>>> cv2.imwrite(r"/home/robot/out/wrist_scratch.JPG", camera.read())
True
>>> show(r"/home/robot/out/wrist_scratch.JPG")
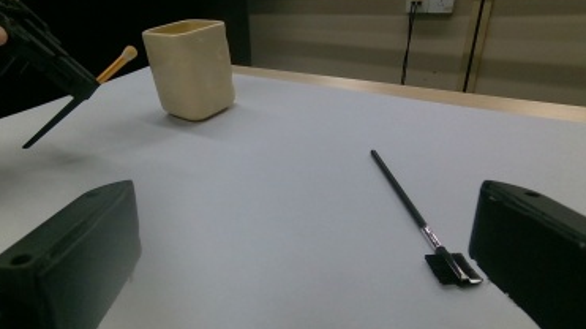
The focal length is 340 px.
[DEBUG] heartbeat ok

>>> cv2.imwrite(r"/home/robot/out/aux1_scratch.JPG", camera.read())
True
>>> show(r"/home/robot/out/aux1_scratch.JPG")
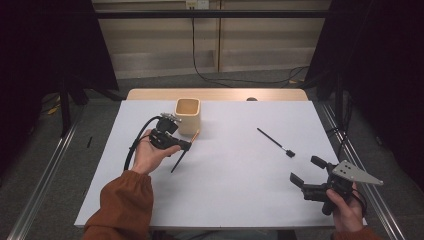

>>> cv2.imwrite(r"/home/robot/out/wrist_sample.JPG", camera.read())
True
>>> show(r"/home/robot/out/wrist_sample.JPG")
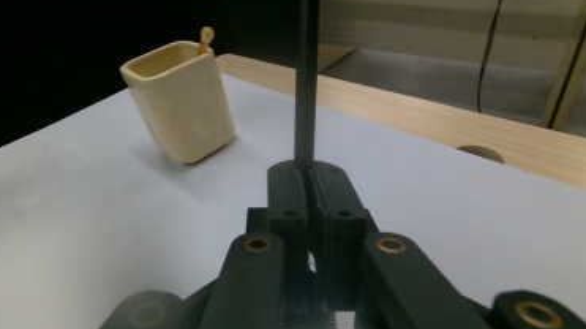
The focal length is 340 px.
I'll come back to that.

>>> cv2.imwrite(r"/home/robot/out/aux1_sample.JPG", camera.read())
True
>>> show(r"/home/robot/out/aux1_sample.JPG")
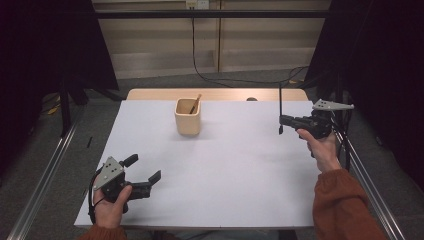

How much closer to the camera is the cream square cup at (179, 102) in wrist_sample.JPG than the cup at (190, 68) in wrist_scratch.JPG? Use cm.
6.3 centimeters
